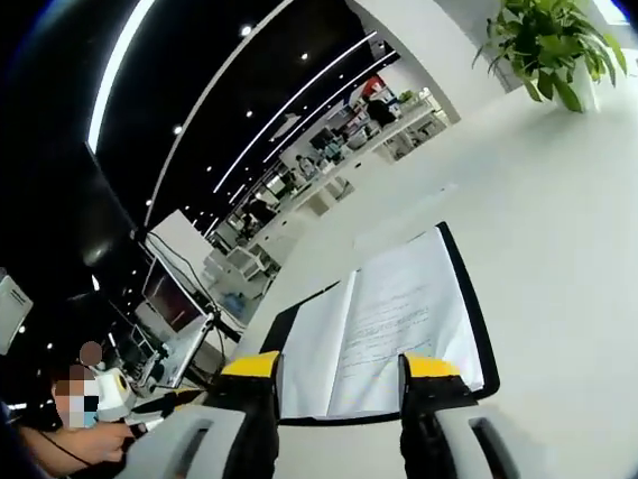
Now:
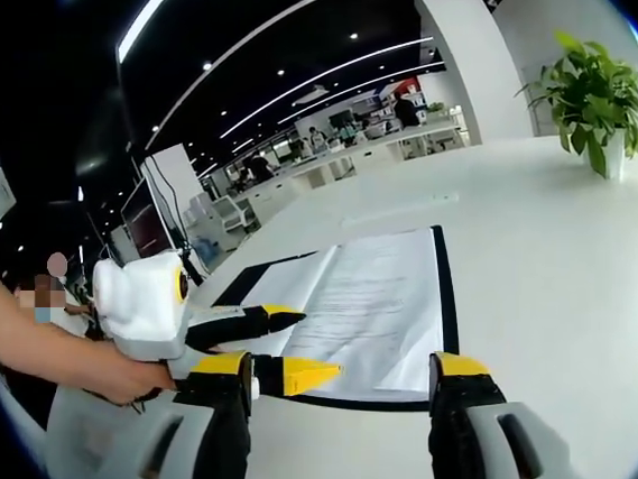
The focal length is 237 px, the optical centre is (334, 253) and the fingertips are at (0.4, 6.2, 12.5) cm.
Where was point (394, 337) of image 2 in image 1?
[428, 344]
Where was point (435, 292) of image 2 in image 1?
[456, 291]
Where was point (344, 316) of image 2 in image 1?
[380, 337]
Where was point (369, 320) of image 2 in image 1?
[403, 334]
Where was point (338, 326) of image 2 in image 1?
[376, 348]
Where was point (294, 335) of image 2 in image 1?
[340, 367]
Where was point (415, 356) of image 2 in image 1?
[451, 356]
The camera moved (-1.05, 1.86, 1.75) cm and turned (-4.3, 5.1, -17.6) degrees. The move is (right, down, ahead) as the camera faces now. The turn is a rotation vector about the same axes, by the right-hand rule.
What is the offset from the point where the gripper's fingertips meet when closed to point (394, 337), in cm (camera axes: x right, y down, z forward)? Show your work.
Same point in image 1: (428, 344)
Lens distortion: too large to triangulate
Depth ≈ 22.2 cm
Right of the camera ≈ 5.9 cm
Down from the camera ≈ 8.3 cm
Offset = (right, down, depth) - fingertips = (5.9, 8.3, 22.2) - (0.4, 6.2, 12.5) = (5.5, 2.1, 9.7) cm
Between the fingers? no
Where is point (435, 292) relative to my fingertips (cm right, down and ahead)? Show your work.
Same point in image 1: (456, 291)
Lens distortion: too large to triangulate
Depth ≈ 25.6 cm
Right of the camera ≈ 11.7 cm
Down from the camera ≈ 4.5 cm
Offset = (right, down, depth) - fingertips = (11.7, 4.5, 25.6) - (0.4, 6.2, 12.5) = (11.3, -1.7, 13.1) cm
Between the fingers? no
